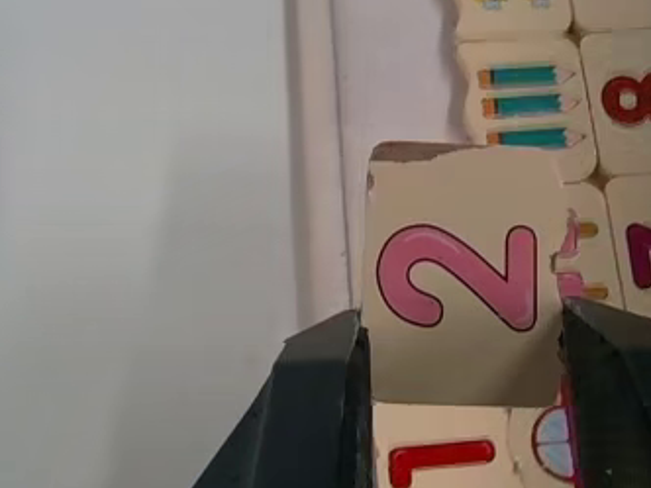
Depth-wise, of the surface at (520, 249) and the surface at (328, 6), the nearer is the surface at (520, 249).
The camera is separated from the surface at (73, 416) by 16.4 cm.
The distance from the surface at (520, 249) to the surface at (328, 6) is 10.8 cm.
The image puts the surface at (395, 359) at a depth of 9.7 cm.
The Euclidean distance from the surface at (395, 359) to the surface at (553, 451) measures 7.0 cm.
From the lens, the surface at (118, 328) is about 16.9 cm away.
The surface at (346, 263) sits 16.7 cm from the camera.
